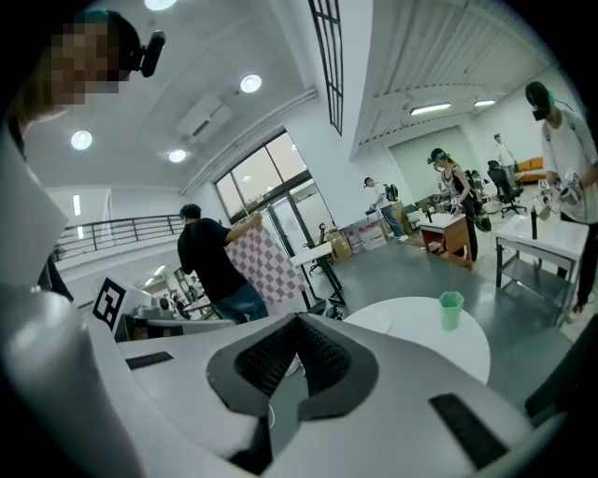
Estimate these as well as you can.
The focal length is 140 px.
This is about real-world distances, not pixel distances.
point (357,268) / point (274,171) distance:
3.9 meters
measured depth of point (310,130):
3.7 meters
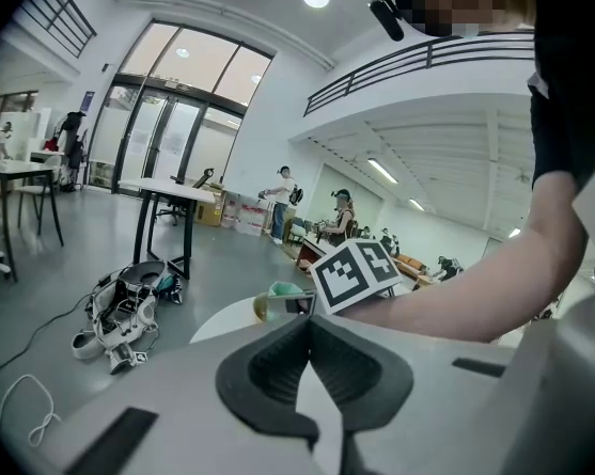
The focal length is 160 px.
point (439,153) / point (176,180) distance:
4.7 meters
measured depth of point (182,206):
2.9 meters
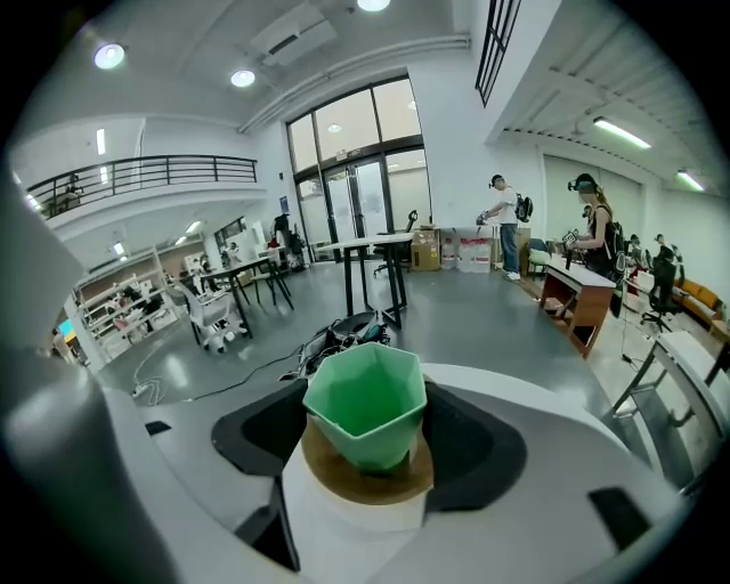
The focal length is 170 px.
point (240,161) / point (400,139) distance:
4.3 meters
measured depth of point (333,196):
4.0 meters
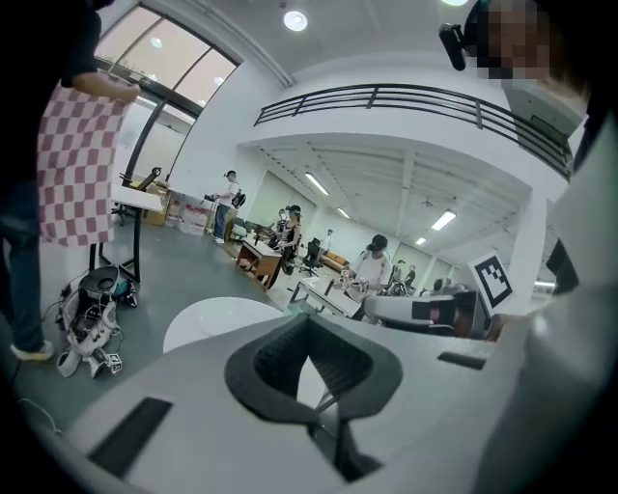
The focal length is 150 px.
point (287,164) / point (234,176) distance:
1.9 meters
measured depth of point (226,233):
3.9 meters
